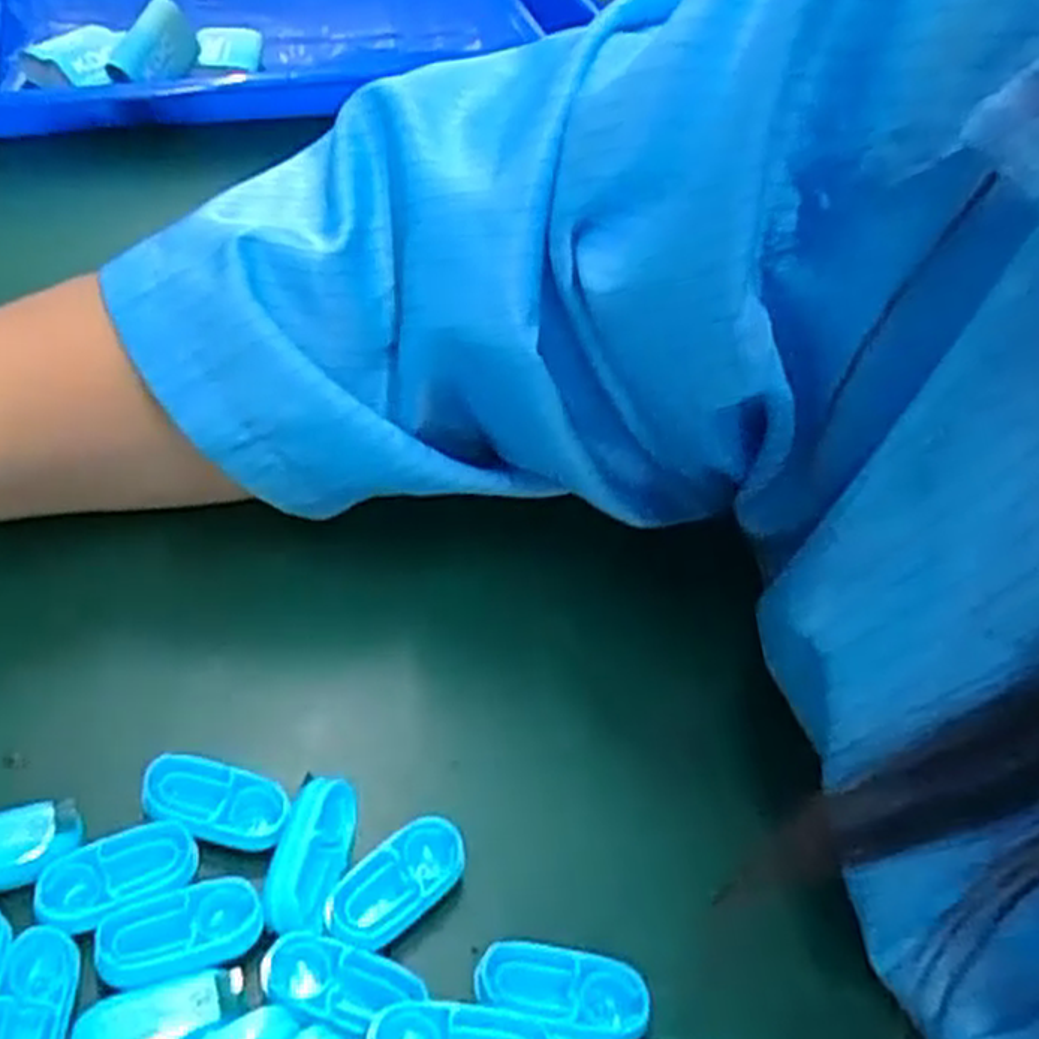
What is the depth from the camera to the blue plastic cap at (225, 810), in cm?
24.9
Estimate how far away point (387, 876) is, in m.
0.23
